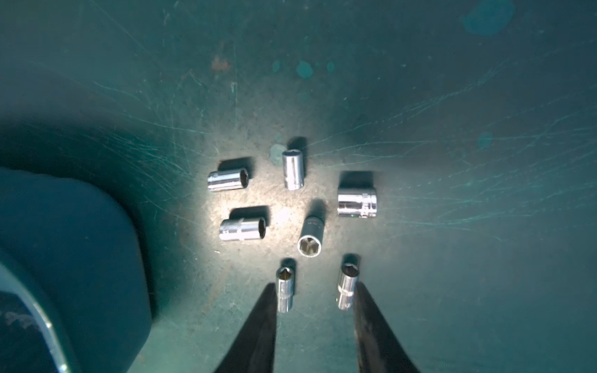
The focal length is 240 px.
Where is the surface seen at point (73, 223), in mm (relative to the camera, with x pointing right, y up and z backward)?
(-122, -18, -135)

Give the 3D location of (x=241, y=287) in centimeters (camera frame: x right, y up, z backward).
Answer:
(-4.1, -6.8, -17.9)

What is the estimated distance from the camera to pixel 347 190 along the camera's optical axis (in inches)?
5.14

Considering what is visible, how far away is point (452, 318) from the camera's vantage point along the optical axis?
6.29 inches

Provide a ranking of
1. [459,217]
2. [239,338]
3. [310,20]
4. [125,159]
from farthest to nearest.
1. [125,159]
2. [459,217]
3. [310,20]
4. [239,338]

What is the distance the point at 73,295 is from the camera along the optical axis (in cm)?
12.5

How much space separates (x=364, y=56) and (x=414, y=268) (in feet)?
0.400

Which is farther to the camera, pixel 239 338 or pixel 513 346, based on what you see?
pixel 513 346

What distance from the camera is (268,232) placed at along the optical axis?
0.158m

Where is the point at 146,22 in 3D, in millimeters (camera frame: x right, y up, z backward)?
(-79, 80, -122)

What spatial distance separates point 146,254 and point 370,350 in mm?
170

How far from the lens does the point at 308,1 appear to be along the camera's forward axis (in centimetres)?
10.7

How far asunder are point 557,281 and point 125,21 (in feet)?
0.920

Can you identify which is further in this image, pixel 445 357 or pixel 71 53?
pixel 445 357

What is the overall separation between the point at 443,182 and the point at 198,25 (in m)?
0.151

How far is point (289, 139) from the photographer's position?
133 mm

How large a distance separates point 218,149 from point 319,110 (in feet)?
0.208

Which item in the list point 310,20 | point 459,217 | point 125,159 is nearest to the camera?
point 310,20

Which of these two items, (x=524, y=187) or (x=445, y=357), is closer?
(x=524, y=187)

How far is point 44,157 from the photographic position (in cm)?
16.3

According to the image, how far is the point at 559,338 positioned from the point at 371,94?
19.2cm

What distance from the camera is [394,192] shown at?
0.134m

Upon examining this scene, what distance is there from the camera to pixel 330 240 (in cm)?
15.3
